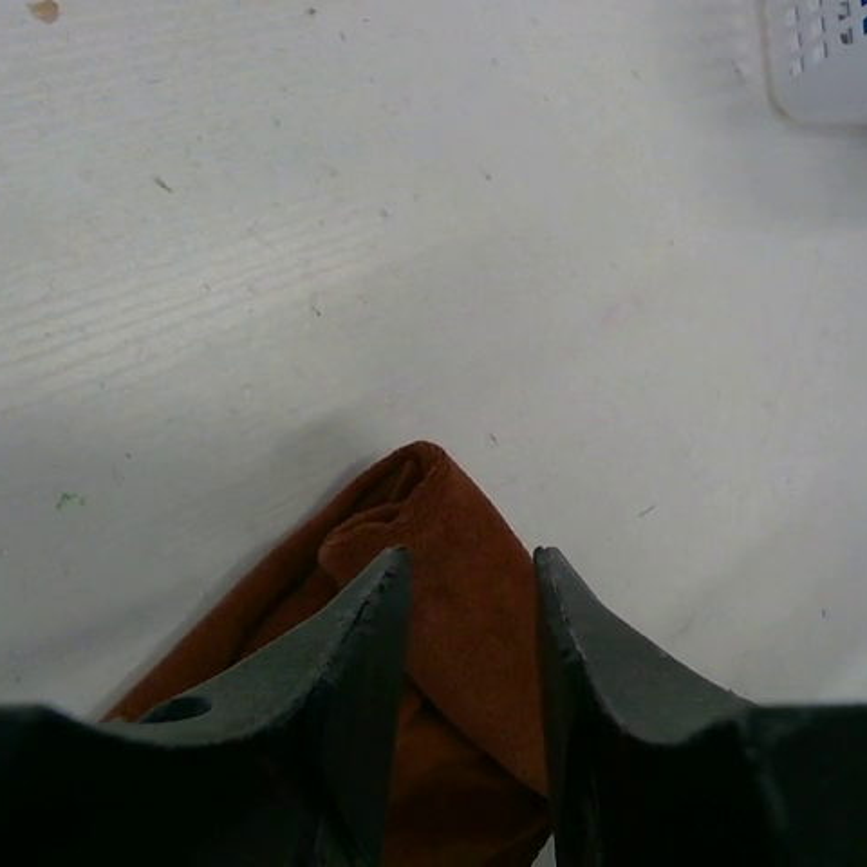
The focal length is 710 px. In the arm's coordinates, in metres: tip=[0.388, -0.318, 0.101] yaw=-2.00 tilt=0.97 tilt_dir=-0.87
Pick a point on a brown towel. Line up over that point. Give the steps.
Brown towel: pixel (466, 804)
Spot straight below the gripper: (351, 519)
Offset right in the picture: about 0.040 m
Offset up in the picture: about -0.098 m
Picture right, in the arm's axes = (cos(yaw), sin(yaw)) = (cos(-2.00), sin(-2.00)) = (-0.416, -0.909)
Picture up, in the arm's axes = (-sin(yaw), cos(yaw)) = (0.909, -0.416)
Move = offset right * picture right + offset up * picture up = 0.040 * (-0.416, -0.909) + (-0.098) * (0.909, -0.416) = (-0.106, 0.004) m
Goal = tip + move = (0.388, -0.318) + (-0.106, 0.004) = (0.282, -0.314) m
Distance to move = sqrt((-0.106)^2 + 0.004^2) = 0.106 m
Already lined up (within 0.02 m)? 0.106 >= 0.02, so no
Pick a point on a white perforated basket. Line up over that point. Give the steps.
White perforated basket: pixel (848, 62)
Spot straight below the gripper: (351, 519)
Offset right in the picture: about 0.200 m
Offset up in the picture: about 0.183 m
Picture right, in the arm's axes = (cos(yaw), sin(yaw)) = (cos(-2.00), sin(-2.00)) = (-0.416, -0.909)
Picture up, in the arm's axes = (-sin(yaw), cos(yaw)) = (0.909, -0.416)
Move = offset right * picture right + offset up * picture up = 0.200 * (-0.416, -0.909) + 0.183 * (0.909, -0.416) = (0.083, -0.258) m
Goal = tip + move = (0.388, -0.318) + (0.083, -0.258) = (0.471, -0.576) m
Distance to move = sqrt(0.083^2 + (-0.258)^2) = 0.271 m
Already lined up (within 0.02 m)? 0.271 >= 0.02, so no
